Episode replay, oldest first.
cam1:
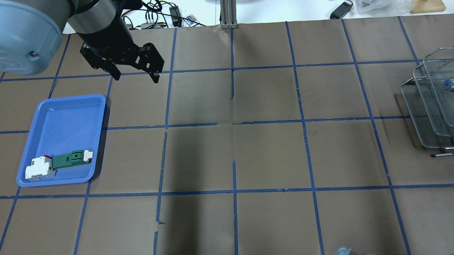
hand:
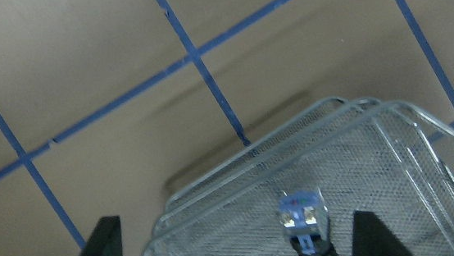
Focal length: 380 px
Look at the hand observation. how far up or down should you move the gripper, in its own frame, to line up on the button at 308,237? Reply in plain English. Around 92mm down, I think.
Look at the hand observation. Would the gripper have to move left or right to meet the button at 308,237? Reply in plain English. I'd say right.
